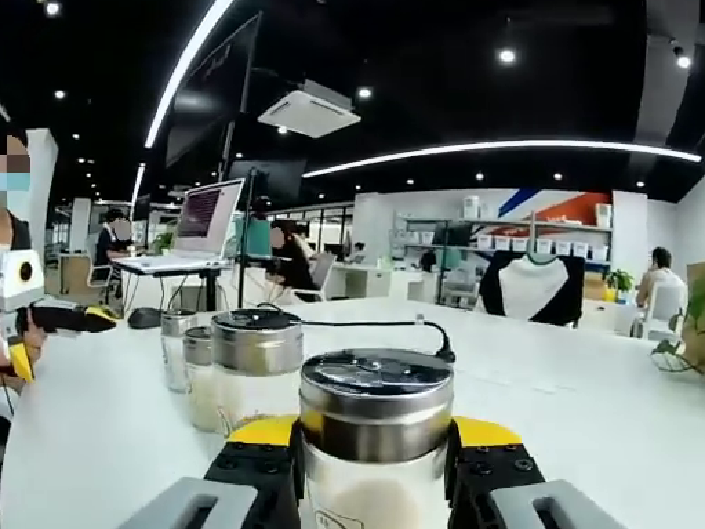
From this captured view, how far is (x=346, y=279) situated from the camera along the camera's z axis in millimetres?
4373

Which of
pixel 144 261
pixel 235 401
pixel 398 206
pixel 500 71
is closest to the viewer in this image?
pixel 235 401

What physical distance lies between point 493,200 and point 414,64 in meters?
3.244

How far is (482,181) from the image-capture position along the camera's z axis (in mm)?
4967

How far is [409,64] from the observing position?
2.509 meters

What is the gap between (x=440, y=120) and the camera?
3.583 m

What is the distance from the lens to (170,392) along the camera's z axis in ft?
0.844

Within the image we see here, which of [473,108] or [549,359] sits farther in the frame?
[473,108]

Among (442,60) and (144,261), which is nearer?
(144,261)

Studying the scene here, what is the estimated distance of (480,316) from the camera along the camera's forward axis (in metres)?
0.903

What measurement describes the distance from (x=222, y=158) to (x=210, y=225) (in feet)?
0.831

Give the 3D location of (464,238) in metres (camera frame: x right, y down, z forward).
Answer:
(1.458, -0.363, 3.629)

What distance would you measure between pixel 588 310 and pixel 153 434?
279.9 cm

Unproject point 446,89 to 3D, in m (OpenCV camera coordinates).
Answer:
(1.038, -2.079, 2.840)

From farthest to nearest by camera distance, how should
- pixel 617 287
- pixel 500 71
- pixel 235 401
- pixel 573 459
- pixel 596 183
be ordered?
pixel 596 183 > pixel 500 71 > pixel 617 287 > pixel 573 459 > pixel 235 401

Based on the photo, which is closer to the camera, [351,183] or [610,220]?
[610,220]

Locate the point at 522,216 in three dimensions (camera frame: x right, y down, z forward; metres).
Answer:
(2.955, -0.910, 4.470)

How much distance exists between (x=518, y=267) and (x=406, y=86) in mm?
2834

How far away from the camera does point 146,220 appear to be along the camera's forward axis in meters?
3.482

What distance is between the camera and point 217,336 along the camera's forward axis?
14.1cm

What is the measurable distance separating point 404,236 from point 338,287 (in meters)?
1.941

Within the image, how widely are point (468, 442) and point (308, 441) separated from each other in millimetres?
53

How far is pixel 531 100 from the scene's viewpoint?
2.538m
